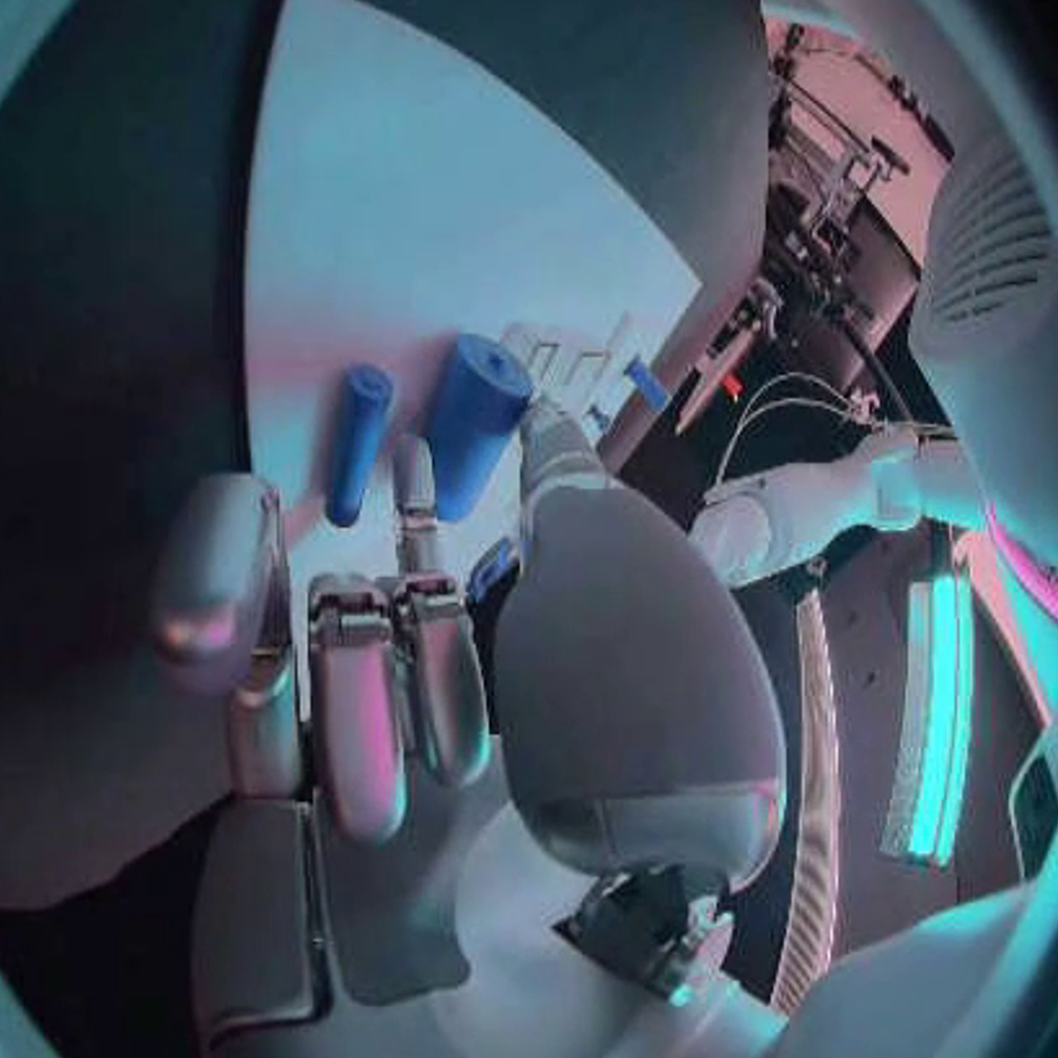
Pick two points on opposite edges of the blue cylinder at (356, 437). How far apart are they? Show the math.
Actual size ~ 5.1 cm
Endpoints: (336, 526), (373, 367)
Apparent size = sqrt((373 - 336)**2 + (526 - 367)**2) = 163 px
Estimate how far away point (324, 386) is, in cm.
9.9
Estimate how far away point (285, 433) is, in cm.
9.8
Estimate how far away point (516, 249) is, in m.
0.114
